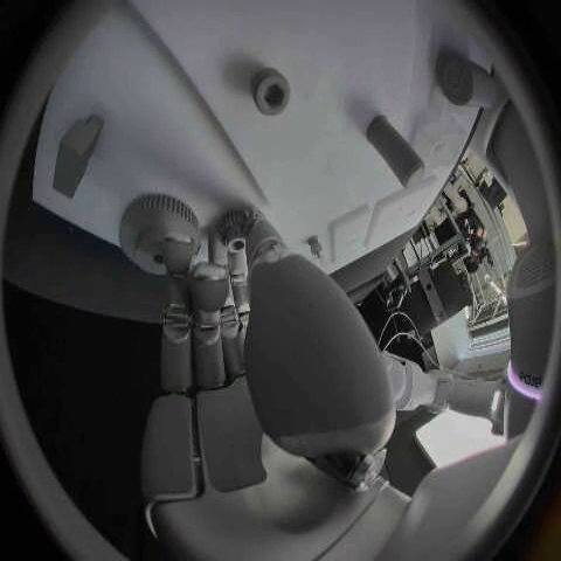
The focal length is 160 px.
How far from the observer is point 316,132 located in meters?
0.07

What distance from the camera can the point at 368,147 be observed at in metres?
0.08

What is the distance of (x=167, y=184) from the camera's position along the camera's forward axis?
73 millimetres

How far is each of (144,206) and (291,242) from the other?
14.2 centimetres

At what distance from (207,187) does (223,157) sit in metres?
0.02

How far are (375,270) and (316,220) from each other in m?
0.48

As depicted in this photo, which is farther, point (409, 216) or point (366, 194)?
point (409, 216)

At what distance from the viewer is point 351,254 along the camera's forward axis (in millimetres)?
257

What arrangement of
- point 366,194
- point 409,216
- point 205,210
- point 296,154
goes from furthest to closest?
point 409,216
point 366,194
point 205,210
point 296,154

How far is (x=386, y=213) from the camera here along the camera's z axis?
17.2 centimetres

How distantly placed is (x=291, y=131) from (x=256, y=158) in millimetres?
20

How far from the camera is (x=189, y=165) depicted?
0.07 m

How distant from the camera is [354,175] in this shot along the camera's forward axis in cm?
10.3

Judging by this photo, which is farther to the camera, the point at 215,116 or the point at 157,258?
the point at 157,258

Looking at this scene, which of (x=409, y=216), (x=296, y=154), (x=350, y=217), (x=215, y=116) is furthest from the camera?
(x=409, y=216)

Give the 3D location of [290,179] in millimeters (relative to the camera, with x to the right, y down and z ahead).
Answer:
(9, -49, 89)

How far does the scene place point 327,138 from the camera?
7.0 cm

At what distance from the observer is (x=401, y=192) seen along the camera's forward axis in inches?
5.70

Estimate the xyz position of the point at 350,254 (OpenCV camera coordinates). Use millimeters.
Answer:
(127, -35, 254)

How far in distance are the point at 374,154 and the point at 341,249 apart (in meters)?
0.14

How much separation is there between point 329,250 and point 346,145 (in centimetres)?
15.6

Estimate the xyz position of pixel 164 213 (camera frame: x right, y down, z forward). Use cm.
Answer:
(-6.5, -3.1, 7.5)
